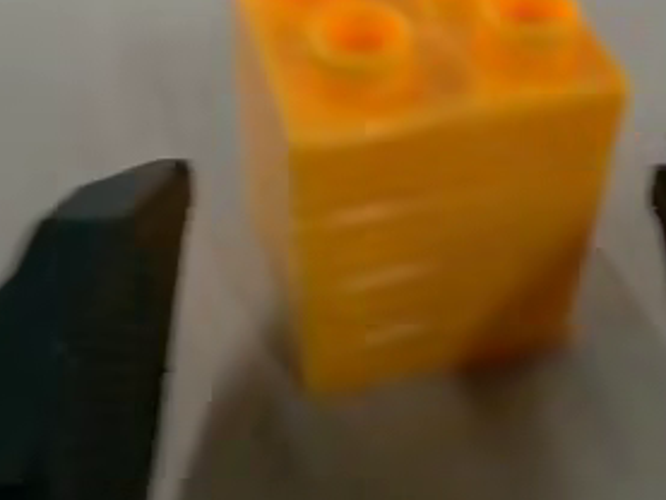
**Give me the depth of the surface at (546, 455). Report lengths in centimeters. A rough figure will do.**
Its depth is about 10 centimeters.

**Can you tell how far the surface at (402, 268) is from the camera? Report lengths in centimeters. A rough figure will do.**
About 9 centimeters from the camera.

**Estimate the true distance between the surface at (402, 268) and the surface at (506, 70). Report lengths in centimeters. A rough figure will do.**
approx 2 centimeters

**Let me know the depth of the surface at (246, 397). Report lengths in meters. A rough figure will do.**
That's 0.11 meters.

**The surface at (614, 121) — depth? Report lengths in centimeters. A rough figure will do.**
Around 8 centimeters.

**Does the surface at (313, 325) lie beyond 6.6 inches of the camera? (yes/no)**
no

